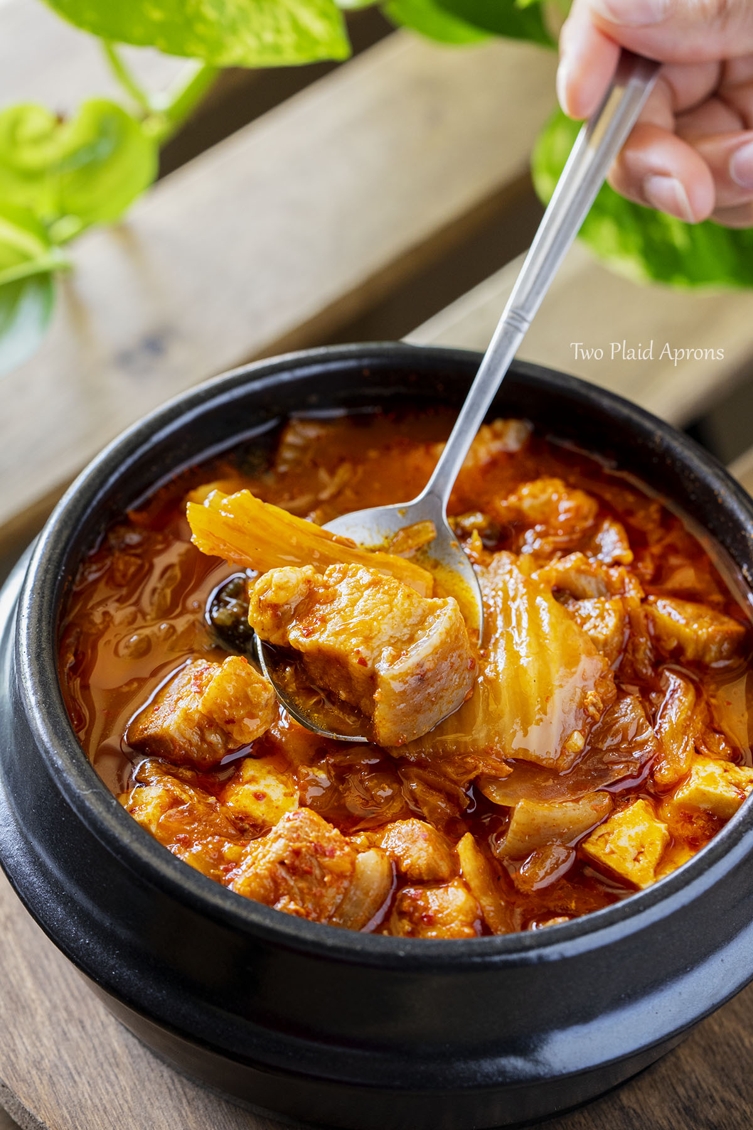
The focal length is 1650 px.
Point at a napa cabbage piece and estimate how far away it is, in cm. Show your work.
Pixel: (286, 540)
Edge pixels: (186, 515), (432, 581)
Size in pixels = √((432 - 186)² + (581 - 515)²) = 255 px
True size ≈ 5.0 cm
Distance = focal length × true size / size in pixels = 1650 × 5.0 / 255 = 32.4 cm
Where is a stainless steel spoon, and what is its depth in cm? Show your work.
Pixel: (489, 378)
Edge pixels: (314, 729), (647, 62)
Size in pixels = √((647 - 314)² + (729 - 62)²) = 746 px
True size ≈ 15.8 cm
Distance = focal length × true size / size in pixels = 1650 × 15.8 / 746 = 34.9 cm
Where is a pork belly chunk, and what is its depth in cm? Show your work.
Pixel: (371, 644)
Edge pixels: (258, 581), (465, 696)
Size in pixels = √((465 - 258)² + (696 - 581)²) = 237 px
True size ≈ 4.5 cm
Distance = focal length × true size / size in pixels = 1650 × 4.5 / 237 = 31.3 cm
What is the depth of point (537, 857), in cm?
30.5
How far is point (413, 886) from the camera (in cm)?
29.7
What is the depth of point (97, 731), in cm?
31.8
